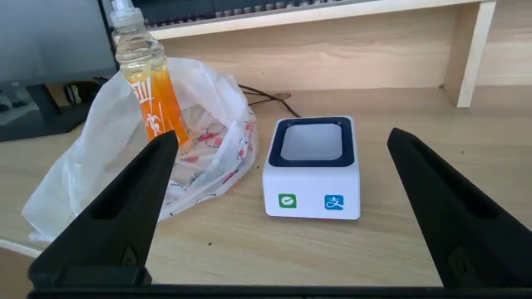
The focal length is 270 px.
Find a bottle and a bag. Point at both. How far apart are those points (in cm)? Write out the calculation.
Bottle: pixel (141, 58), depth ≈ 36.8 cm
Bag: pixel (217, 161), depth ≈ 37.8 cm
Offset in the image plane ≈ 17.3 cm
Depth offset = 37.8 - 36.8 = 1.0 cm
Distance = sqrt(offset in the image plane^2 + depth offset^2) = sqrt(17.3^2 + 1.0^2) = 17.3 cm
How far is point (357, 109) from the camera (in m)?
0.496
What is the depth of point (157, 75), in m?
0.389
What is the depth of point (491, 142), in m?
0.349
